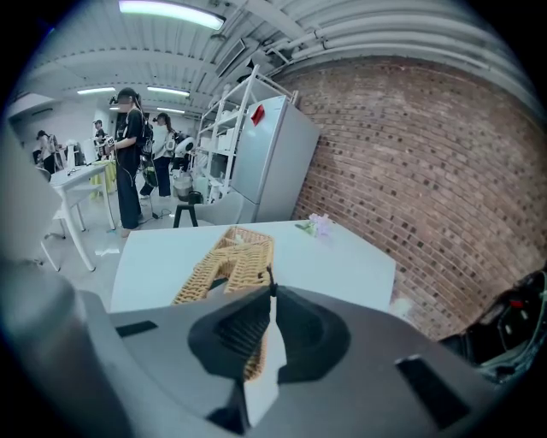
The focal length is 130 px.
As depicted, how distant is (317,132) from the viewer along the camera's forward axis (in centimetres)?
109.0

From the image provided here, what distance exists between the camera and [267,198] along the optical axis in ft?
3.630

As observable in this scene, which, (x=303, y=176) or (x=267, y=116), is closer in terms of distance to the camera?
(x=267, y=116)

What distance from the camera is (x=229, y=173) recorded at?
1306mm

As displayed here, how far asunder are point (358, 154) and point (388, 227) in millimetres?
667

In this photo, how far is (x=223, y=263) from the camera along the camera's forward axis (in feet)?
0.746

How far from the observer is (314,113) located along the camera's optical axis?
46.78 inches

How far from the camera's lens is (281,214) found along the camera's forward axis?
1.356m

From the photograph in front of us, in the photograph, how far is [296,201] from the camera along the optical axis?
1416 millimetres

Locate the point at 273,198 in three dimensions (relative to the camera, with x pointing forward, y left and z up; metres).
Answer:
(1.159, 0.005, 0.203)

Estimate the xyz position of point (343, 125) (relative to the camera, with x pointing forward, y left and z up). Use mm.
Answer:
(990, -660, 924)

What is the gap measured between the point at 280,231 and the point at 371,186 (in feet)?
2.899

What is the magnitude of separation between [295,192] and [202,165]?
227.9 cm

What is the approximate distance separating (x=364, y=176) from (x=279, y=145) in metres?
0.753

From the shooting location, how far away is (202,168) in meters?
2.430

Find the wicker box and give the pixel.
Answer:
(244, 257)

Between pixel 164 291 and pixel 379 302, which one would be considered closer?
pixel 164 291

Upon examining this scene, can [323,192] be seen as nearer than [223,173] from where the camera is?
Yes
